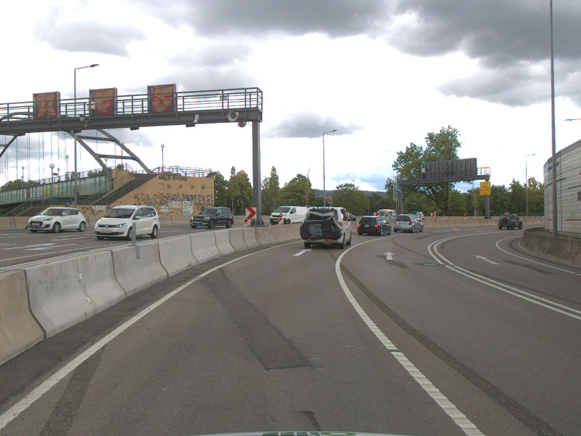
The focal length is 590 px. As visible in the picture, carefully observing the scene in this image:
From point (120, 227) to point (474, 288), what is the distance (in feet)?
67.2

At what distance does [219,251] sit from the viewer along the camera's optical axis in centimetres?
2068

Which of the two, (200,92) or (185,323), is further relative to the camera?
(200,92)

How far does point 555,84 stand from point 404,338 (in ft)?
80.9

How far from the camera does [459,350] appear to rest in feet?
22.7

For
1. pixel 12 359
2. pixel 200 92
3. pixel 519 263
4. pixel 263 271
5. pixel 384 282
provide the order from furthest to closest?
1. pixel 200 92
2. pixel 519 263
3. pixel 263 271
4. pixel 384 282
5. pixel 12 359

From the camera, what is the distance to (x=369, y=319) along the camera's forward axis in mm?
8935

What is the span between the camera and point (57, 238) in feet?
98.0

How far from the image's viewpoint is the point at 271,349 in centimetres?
696

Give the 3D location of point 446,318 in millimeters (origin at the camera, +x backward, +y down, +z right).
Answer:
(-9285, 1507, 2444)

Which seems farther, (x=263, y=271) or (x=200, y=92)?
(x=200, y=92)

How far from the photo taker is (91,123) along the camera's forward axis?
103ft

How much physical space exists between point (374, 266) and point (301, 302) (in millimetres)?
8441

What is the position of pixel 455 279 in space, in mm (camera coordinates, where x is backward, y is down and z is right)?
(-15235, 1524, 4259)

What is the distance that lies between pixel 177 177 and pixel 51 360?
174ft

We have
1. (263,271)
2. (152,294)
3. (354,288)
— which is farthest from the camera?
(263,271)

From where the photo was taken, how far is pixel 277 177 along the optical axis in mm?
72263

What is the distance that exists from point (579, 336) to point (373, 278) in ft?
23.4

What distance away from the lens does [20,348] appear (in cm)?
625

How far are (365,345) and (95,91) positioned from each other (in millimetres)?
29331

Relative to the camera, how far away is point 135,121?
31.0 m

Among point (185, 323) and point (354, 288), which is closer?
point (185, 323)

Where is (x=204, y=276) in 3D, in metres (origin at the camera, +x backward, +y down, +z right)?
(-14.57, 1.39, -2.15)
